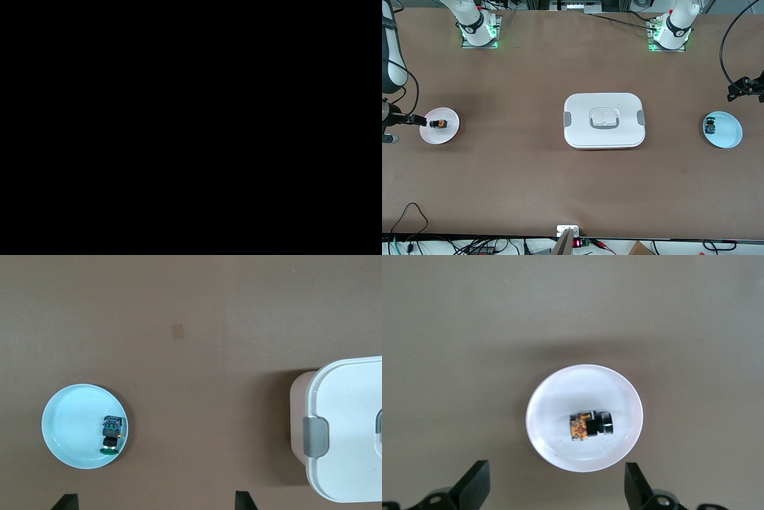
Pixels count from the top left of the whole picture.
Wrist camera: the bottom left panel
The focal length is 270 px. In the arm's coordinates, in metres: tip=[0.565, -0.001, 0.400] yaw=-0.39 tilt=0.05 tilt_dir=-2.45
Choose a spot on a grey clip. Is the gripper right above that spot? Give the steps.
Grey clip: pixel (316, 437)
Going straight down, the gripper lands at: (174, 401)
Error right in the image: about 0.226 m
Error up in the image: about -0.038 m
Image right, in the arm's axes = (cos(yaw), sin(yaw)) = (cos(-0.39), sin(-0.39)) = (0.925, -0.380)
Image up, in the arm's axes = (-sin(yaw), cos(yaw)) = (0.380, 0.925)
Move = error right * image right + error up * image up = 0.226 * (0.925, -0.380) + (-0.038) * (0.380, 0.925) = (0.195, -0.121) m
Target = tip + move = (0.565, -0.001) + (0.195, -0.121) = (0.760, -0.122) m
Distance to move = sqrt(0.195^2 + (-0.121)^2) = 0.229 m
Lined up (within 0.02 m)? 0.229 >= 0.02, so no
